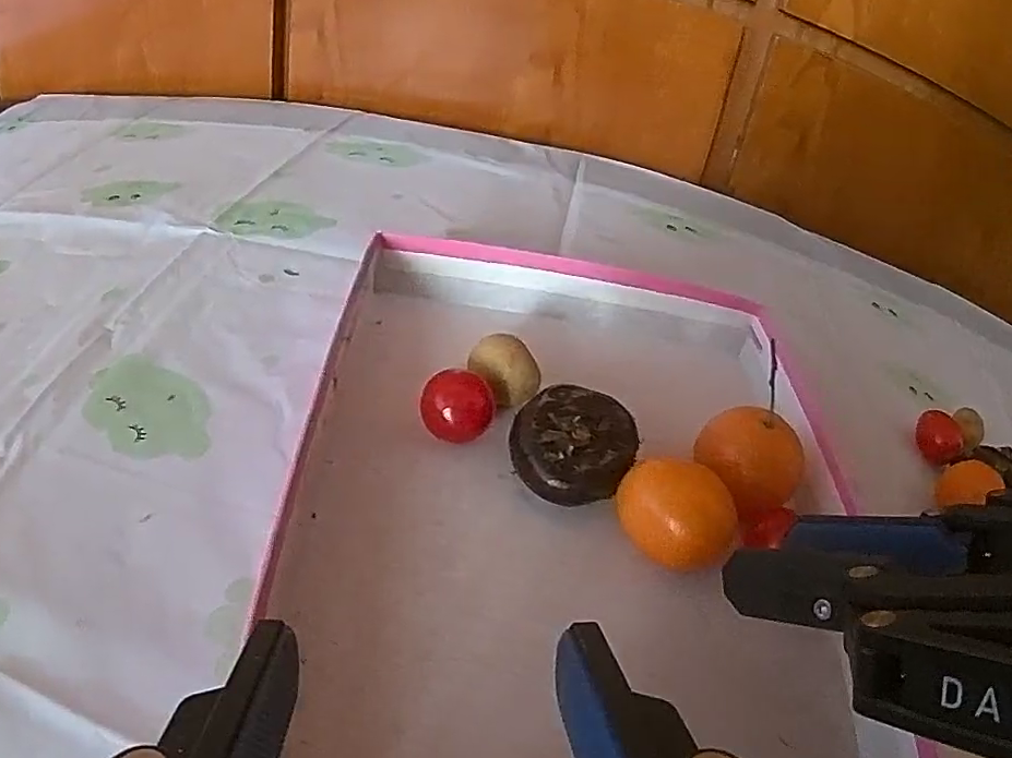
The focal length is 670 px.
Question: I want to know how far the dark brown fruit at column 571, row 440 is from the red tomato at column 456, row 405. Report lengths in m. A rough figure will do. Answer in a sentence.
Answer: The distance of the dark brown fruit at column 571, row 440 from the red tomato at column 456, row 405 is about 0.04 meters.

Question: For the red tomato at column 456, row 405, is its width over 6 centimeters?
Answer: No.

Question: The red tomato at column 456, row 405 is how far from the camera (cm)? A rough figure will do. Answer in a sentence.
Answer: The red tomato at column 456, row 405 has a depth from the camera of 22 centimeters.

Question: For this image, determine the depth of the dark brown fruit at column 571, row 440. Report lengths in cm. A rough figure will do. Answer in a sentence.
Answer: From the viewpoint of this photo, the dark brown fruit at column 571, row 440 is 21 centimeters away.

